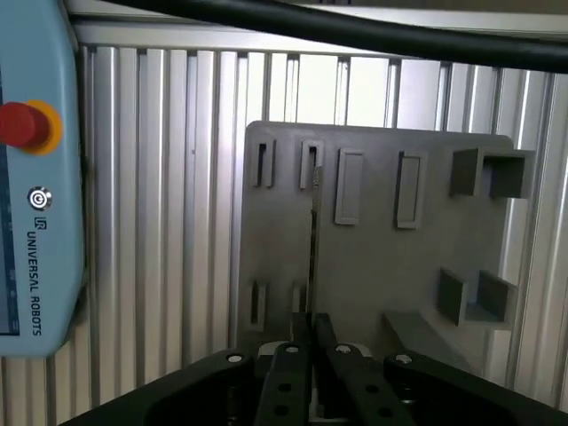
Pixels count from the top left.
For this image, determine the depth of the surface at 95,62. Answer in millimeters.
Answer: I'd say 278 mm.
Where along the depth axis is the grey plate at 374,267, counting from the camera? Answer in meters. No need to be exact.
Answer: About 0.28 m.
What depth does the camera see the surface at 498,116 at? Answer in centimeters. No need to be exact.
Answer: Depth: 27 cm.
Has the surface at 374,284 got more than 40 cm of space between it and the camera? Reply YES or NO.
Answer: NO
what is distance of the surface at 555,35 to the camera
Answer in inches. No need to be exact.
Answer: About 10 in from the camera.
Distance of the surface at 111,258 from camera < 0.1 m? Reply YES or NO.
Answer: NO
